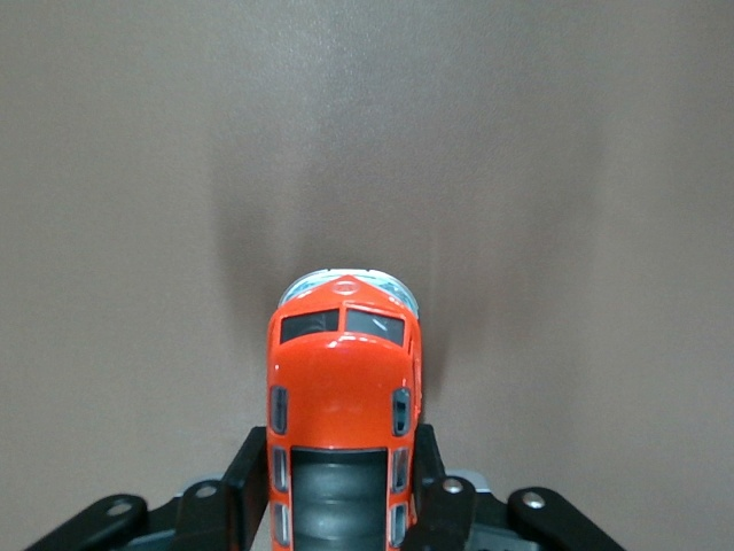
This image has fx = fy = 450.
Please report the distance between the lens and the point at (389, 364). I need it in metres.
0.123 m.

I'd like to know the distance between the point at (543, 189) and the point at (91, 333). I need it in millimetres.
181 mm.

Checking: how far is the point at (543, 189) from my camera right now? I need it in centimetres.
16.3 cm.

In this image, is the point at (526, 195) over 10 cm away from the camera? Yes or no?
Yes.

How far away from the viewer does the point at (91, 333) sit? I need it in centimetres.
17.3 cm.

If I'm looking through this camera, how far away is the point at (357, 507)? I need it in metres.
0.124 m.

